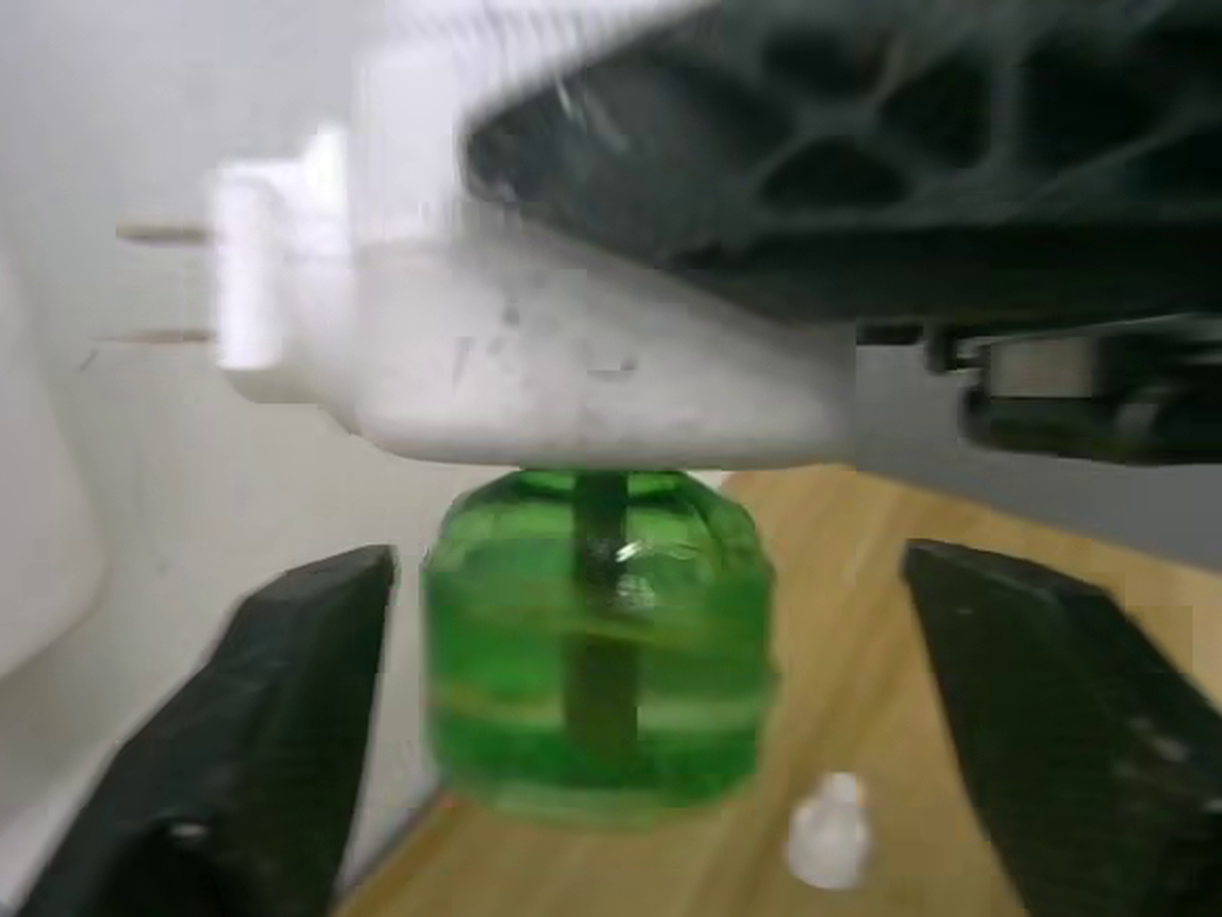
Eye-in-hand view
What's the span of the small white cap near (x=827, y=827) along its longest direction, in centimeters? approx. 4 centimeters
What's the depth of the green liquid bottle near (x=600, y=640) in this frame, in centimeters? approx. 8 centimeters
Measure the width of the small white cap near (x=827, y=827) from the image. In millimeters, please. approx. 30 millimeters
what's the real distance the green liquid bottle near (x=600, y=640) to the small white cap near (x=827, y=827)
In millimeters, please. approx. 270 millimeters
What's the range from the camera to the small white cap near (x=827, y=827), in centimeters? approx. 31 centimeters
